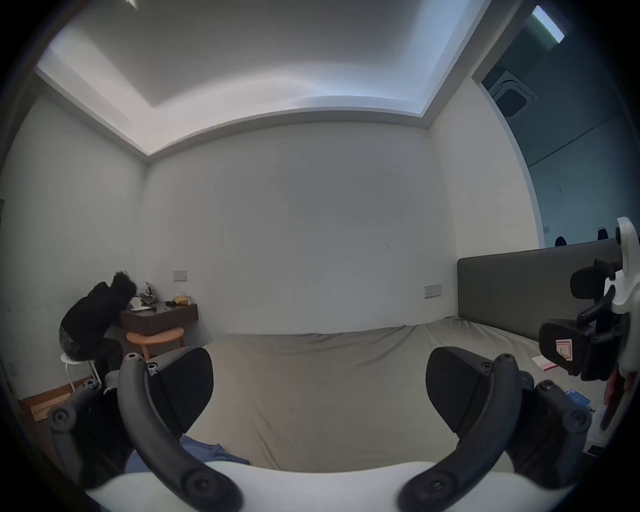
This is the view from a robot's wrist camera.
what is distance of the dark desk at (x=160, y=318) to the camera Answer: 95 cm
